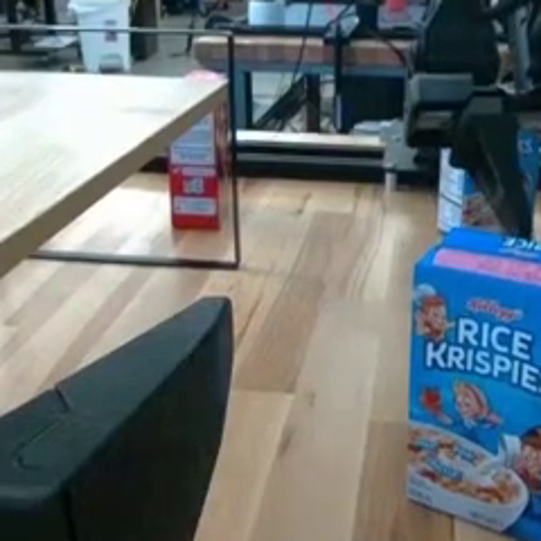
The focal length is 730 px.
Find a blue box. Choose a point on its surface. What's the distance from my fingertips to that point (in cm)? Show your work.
Where the fingertips would meet: pixel (426, 334), depth ≈ 11.0 cm
Blue box: pixel (506, 393), depth ≈ 29.4 cm
Forward = object depth − fingertip depth = 29.4 − 11.0 = 18.4 cm
Right of the fingertips ≈ 4.9 cm
Down from the fingertips ≈ 5.6 cm
Straight-line distance = √(forward² + right² + down²) = √(18.4² + 4.9² + 5.6²) = 19.8 cm
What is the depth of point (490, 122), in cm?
37.5
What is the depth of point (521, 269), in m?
0.282
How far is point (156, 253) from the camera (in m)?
0.595
